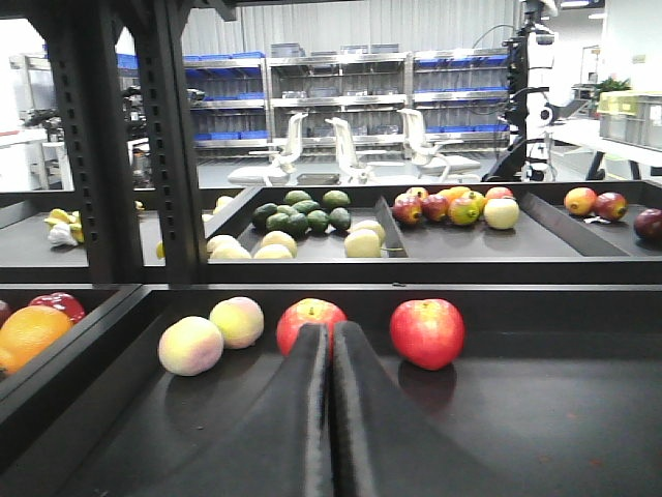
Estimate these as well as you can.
[request] Ranking pixel (393,265) and pixel (429,240) by distance from the camera, which comes out farther?
[reply] Pixel (429,240).
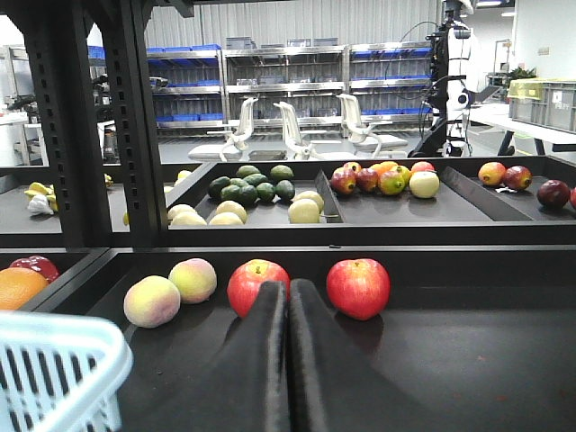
[request] Ranking pixel (465,165) and pixel (225,256) by distance from the camera, which comes out farther?
[reply] Pixel (465,165).
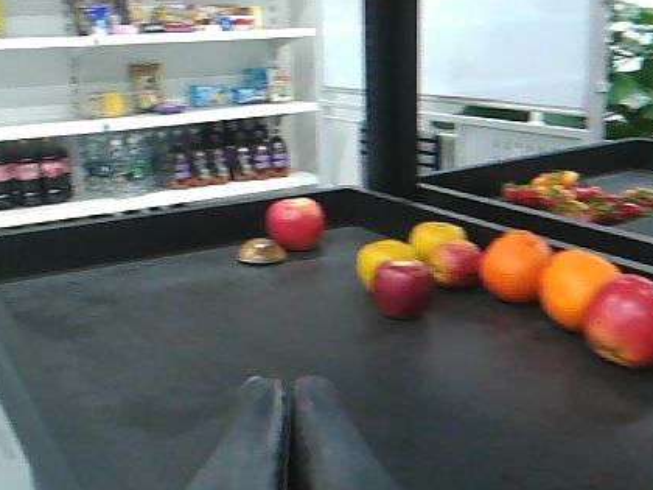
[request] Ranking pixel (129,84) and pixel (389,249) by distance from the camera, which comes out farther?
[reply] Pixel (129,84).
